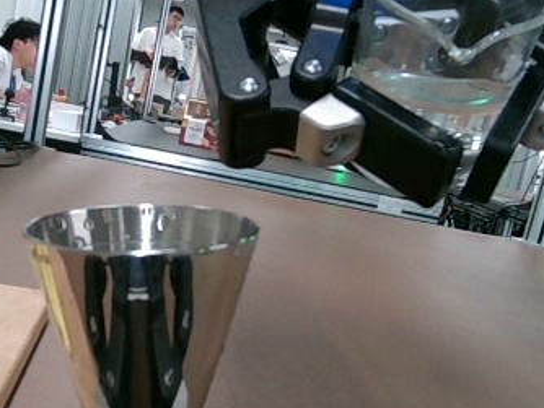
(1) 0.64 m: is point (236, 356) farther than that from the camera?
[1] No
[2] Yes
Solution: 1
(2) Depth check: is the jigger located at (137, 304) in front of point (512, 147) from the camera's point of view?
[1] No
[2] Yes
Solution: 2
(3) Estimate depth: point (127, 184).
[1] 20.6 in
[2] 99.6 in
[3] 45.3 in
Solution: 3
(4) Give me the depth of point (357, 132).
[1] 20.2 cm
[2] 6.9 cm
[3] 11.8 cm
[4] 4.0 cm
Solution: 1
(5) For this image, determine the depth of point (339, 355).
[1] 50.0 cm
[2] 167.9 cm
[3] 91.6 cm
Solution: 1
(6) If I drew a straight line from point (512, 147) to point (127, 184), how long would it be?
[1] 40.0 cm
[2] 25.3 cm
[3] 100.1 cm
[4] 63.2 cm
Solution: 3
